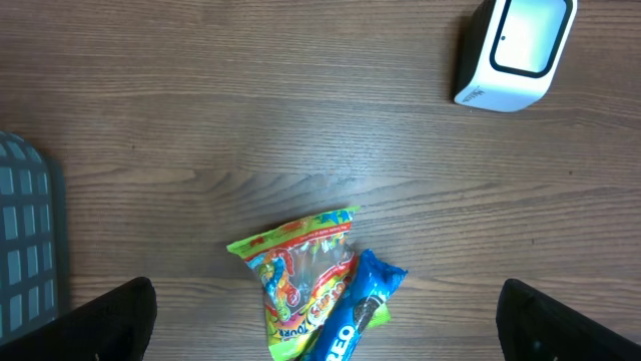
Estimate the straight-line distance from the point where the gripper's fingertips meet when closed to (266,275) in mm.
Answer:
238

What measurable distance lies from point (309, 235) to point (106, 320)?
0.264m

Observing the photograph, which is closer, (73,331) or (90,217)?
(73,331)

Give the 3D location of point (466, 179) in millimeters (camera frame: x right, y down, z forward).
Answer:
(182, -2, 410)

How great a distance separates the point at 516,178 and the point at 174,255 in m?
0.431

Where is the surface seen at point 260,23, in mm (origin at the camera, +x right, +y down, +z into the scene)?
(-74, -189, 388)

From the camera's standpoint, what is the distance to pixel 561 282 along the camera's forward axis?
1.377 ft

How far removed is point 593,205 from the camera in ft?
1.404

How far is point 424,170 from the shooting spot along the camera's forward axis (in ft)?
1.326

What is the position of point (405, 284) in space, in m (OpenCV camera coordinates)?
(0.101, 0.125, 0.398)

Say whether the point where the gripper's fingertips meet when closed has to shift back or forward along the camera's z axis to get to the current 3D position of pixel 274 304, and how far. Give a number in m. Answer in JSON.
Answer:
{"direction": "forward", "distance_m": 0.229}

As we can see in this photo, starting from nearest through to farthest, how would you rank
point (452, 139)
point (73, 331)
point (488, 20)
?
point (73, 331) < point (488, 20) < point (452, 139)

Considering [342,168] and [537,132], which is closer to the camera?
[342,168]

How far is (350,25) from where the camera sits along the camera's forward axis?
40.0 centimetres

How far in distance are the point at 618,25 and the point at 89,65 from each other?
67.6cm

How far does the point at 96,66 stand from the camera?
367 mm

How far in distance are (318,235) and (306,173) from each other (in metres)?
0.083

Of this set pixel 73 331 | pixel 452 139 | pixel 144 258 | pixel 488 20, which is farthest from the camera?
pixel 452 139

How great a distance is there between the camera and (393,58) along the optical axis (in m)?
0.404

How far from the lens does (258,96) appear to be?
38.5 cm

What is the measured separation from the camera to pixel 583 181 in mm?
427

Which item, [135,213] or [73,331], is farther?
[135,213]

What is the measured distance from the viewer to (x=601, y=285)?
42.5 cm

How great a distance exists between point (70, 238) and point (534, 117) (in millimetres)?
580

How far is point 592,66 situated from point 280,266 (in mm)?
483

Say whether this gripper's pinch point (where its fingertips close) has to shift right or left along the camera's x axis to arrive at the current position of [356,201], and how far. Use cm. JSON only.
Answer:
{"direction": "right", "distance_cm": 4.2}

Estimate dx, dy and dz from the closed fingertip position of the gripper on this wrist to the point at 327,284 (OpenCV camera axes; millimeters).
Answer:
(6, 74, 248)
